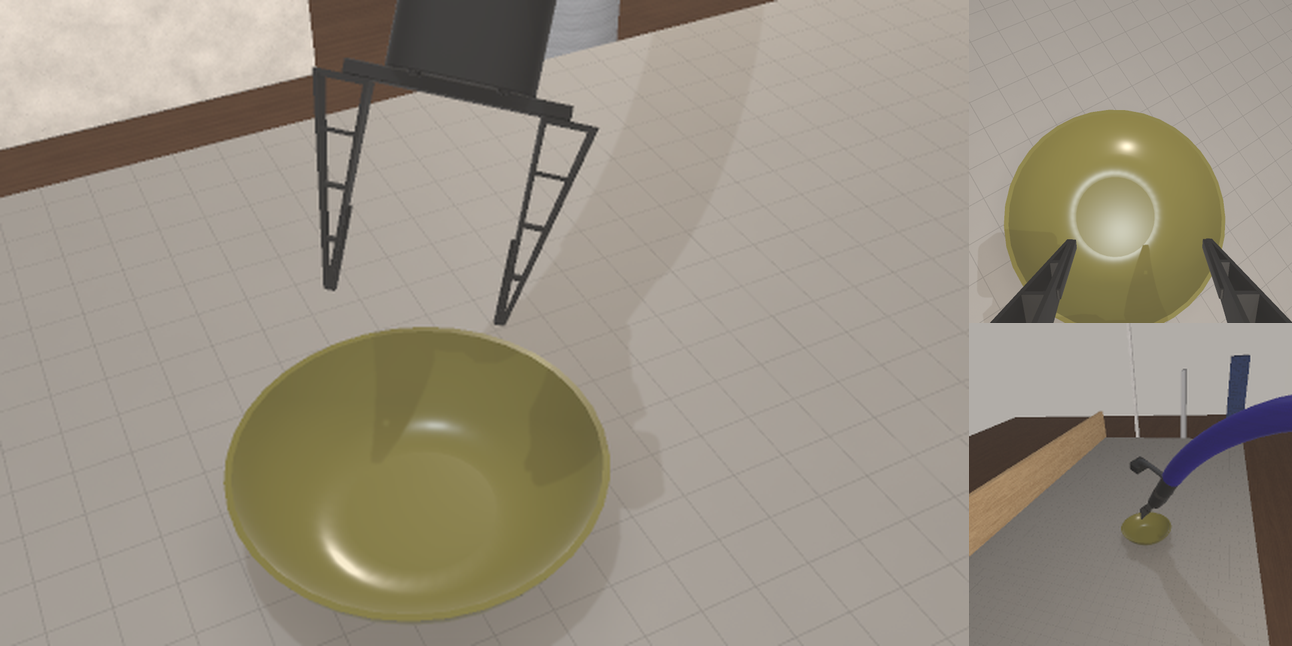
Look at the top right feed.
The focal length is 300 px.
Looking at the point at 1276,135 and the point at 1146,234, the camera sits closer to the point at 1146,234.
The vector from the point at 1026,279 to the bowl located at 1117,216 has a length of 84 millimeters.
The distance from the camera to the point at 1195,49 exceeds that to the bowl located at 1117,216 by 60 millimeters.
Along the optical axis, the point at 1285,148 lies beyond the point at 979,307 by 73 millimeters.
